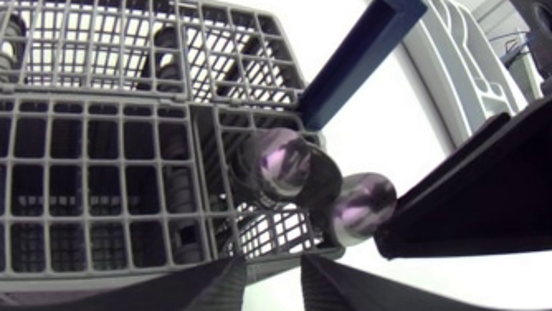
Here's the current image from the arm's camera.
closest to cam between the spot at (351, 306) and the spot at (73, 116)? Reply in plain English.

Between the spot at (73, 116) and the spot at (351, 306), the nearer to the camera turns out to be the spot at (351, 306).

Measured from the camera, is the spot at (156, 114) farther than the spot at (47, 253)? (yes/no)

Yes

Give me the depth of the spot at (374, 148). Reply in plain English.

Seen from the camera, the spot at (374, 148) lies at a depth of 39.5 cm.

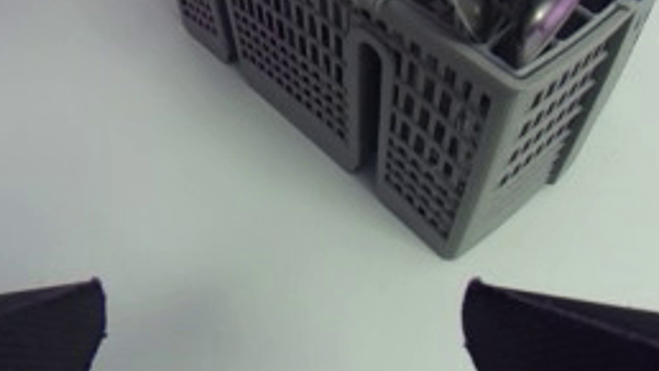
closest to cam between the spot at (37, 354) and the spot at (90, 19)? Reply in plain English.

Between the spot at (90, 19) and the spot at (37, 354), the nearer to the camera turns out to be the spot at (37, 354).

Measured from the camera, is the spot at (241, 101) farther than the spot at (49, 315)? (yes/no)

Yes

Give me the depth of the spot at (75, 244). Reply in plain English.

Seen from the camera, the spot at (75, 244) lies at a depth of 25.7 cm.

